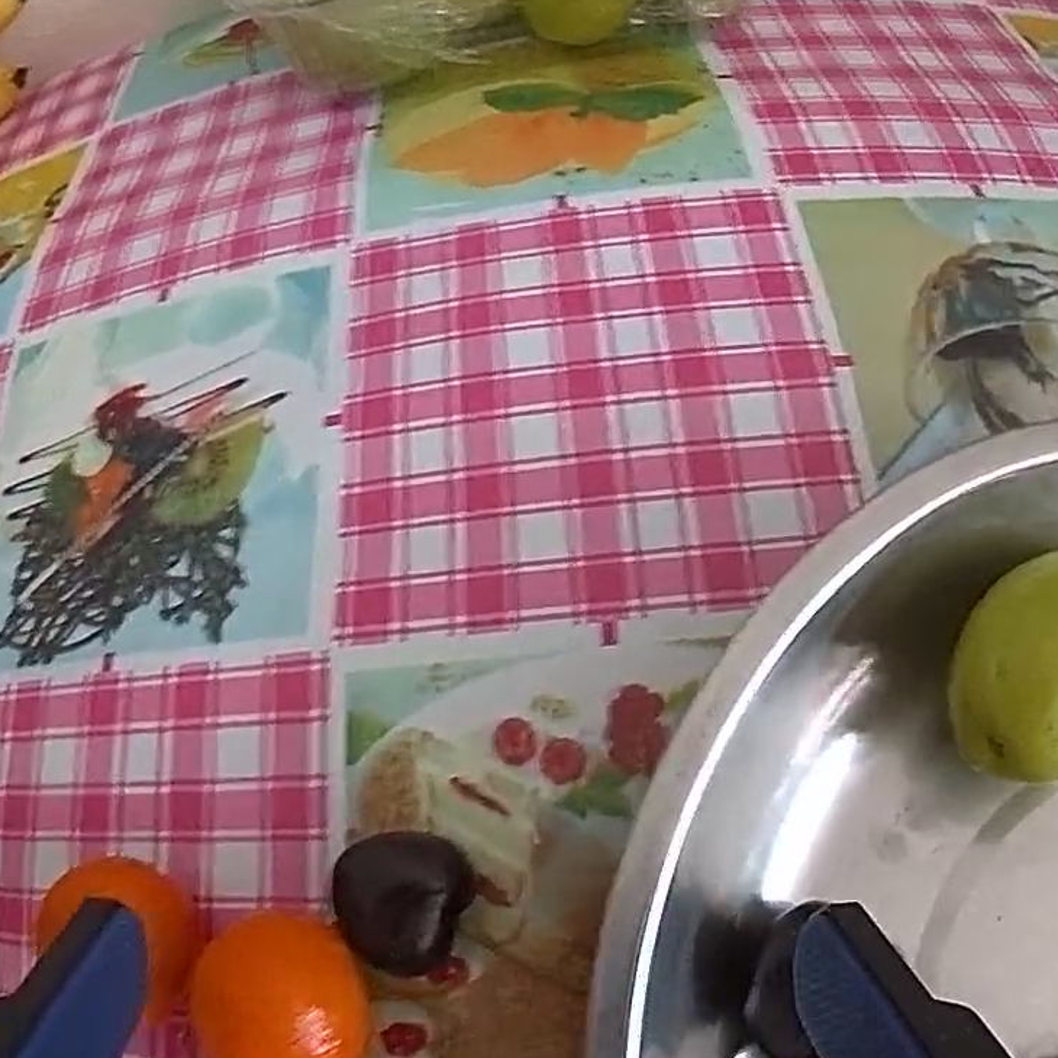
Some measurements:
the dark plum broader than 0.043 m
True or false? False
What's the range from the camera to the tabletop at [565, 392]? 0.207 m
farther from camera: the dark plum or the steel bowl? The dark plum
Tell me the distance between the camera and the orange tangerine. 0.143 m
